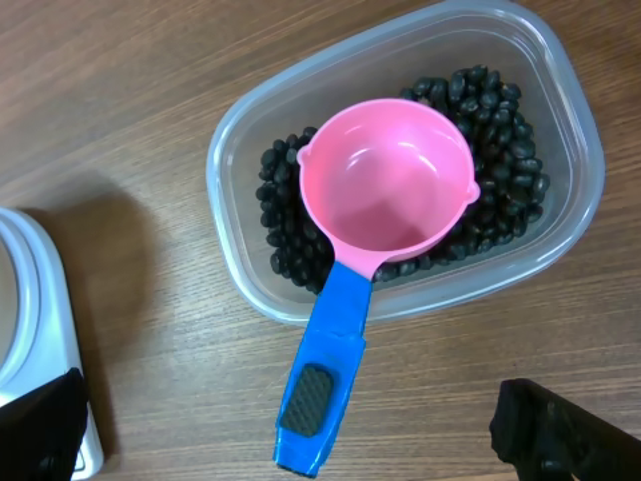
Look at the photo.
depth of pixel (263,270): 214 mm
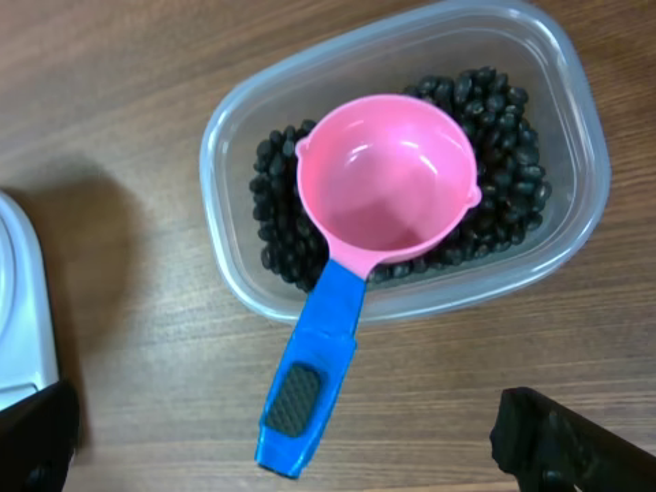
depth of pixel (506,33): 181 mm
